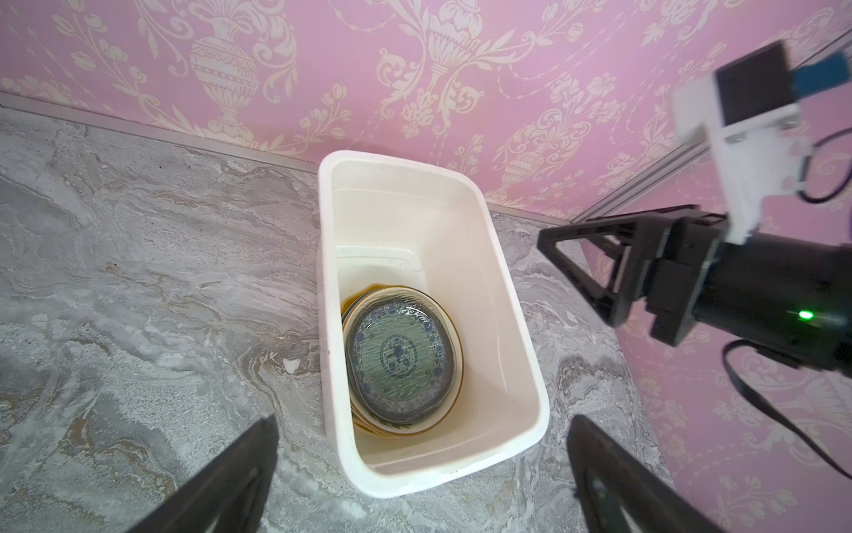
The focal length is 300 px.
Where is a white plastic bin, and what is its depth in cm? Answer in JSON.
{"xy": [406, 224], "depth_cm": 49.3}
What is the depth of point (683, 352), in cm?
65.8
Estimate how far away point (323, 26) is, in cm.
38.7
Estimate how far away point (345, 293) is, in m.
0.47
